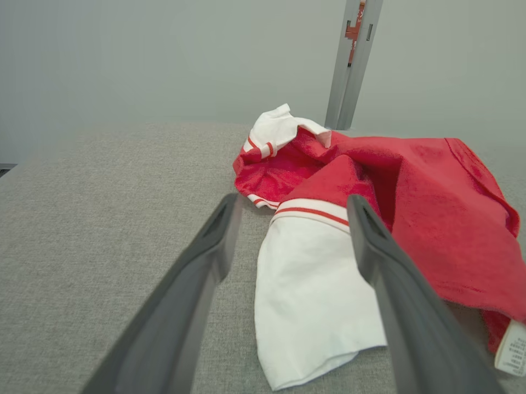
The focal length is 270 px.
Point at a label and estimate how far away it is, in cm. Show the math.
Position in the image: (516, 351)
Edges: (508, 373), (525, 326)
Size in the image = sqrt((525 - 508)**2 + (373 - 326)**2) = 50 px
Actual size ~ 3.0 cm
Distance from the camera = focal length * actual size / size in the image = 270 * 3.0 / 50 = 16.2 cm
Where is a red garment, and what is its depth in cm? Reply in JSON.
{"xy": [423, 181], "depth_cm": 18.7}
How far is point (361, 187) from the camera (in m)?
0.22
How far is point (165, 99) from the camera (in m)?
0.68
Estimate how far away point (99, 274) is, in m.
0.19
